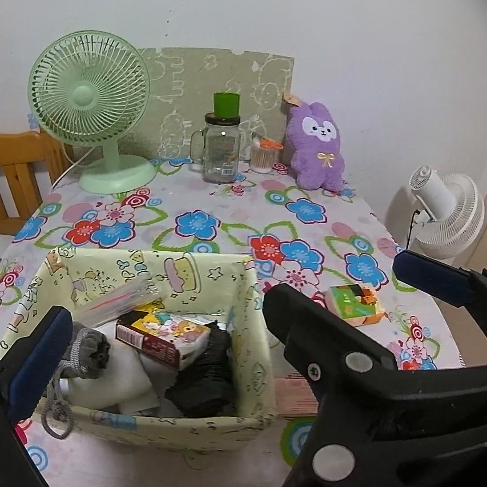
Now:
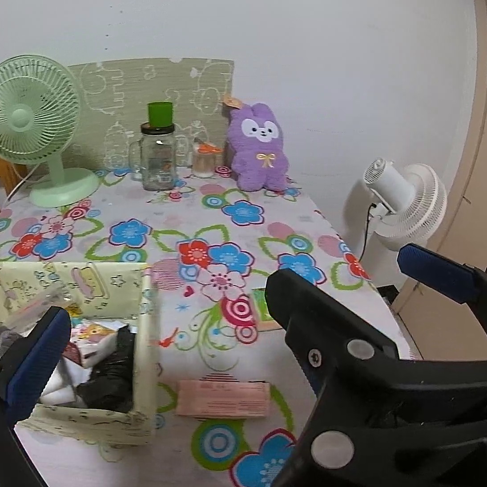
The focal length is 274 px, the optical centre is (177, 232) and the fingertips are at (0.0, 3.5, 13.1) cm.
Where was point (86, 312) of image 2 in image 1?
[169, 307]
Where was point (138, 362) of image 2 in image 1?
[263, 361]
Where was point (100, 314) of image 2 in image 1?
[184, 309]
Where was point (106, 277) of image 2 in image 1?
[203, 269]
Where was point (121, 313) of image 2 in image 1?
[207, 309]
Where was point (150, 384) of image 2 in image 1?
[273, 384]
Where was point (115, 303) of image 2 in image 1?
[205, 297]
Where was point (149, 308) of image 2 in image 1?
[260, 303]
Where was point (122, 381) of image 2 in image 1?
[224, 382]
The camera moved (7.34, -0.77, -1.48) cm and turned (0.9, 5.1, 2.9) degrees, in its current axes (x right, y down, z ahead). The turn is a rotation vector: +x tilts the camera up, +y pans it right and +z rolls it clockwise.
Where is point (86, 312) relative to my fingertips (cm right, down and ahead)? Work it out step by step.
Same point in image 1: (169, 307)
Lens distortion: too large to triangulate
Depth ≈ 28.7 cm
Right of the camera ≈ -10.3 cm
Down from the camera ≈ 9.0 cm
From the fingertips = (right, down, depth) - fingertips = (-10.3, 9.0, 28.7) - (0.0, 3.5, 13.1) = (-10.3, 5.5, 15.6) cm
Between the fingers? no
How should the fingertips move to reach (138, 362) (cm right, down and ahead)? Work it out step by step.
Same point in image 1: (263, 361)
Lens distortion: too large to triangulate
Depth ≈ 17.8 cm
Right of the camera ≈ -2.7 cm
Down from the camera ≈ 9.2 cm
From the fingertips = (right, down, depth) - fingertips = (-2.7, 9.2, 17.8) - (0.0, 3.5, 13.1) = (-2.7, 5.7, 4.7) cm
Between the fingers? no
